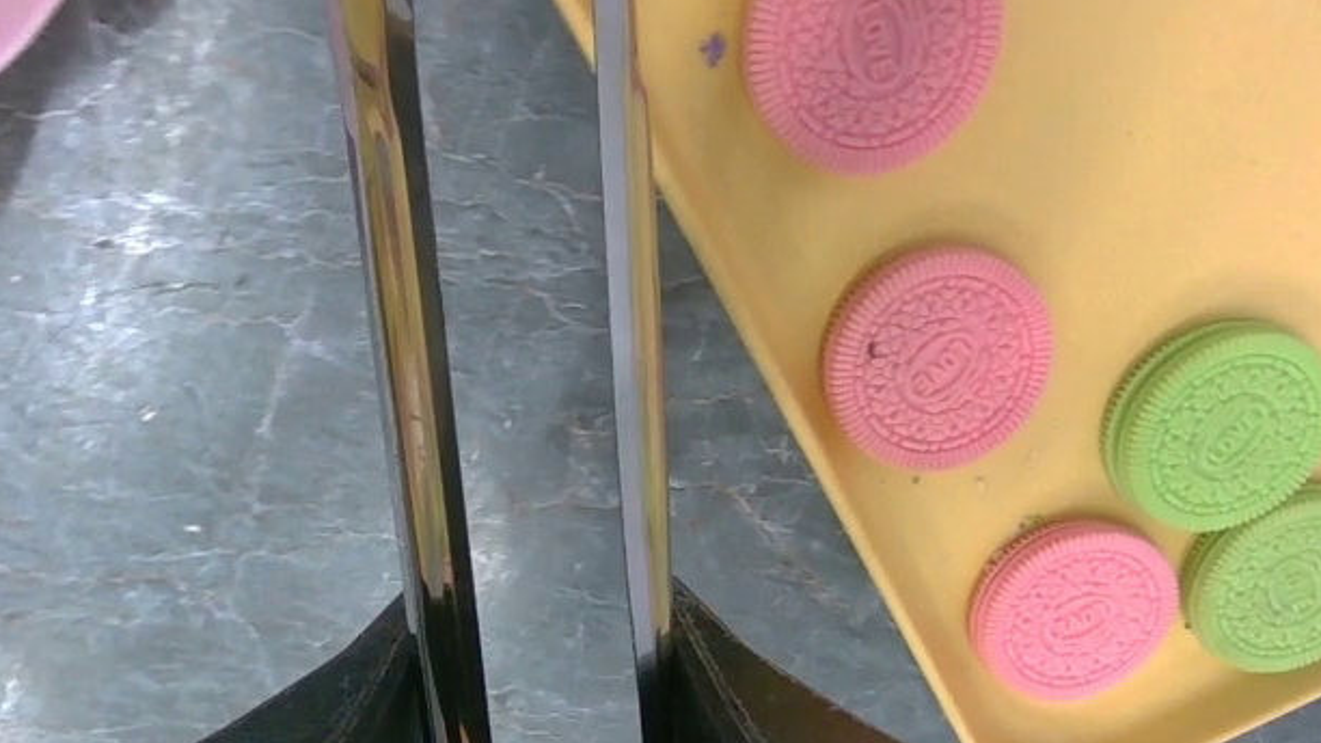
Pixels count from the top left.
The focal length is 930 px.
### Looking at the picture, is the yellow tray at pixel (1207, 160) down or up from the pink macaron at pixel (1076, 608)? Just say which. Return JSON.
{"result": "up"}

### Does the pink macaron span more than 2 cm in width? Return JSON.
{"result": true}

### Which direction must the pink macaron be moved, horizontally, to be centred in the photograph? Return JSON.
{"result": "left"}

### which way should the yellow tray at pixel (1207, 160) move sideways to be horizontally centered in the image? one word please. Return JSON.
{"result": "left"}

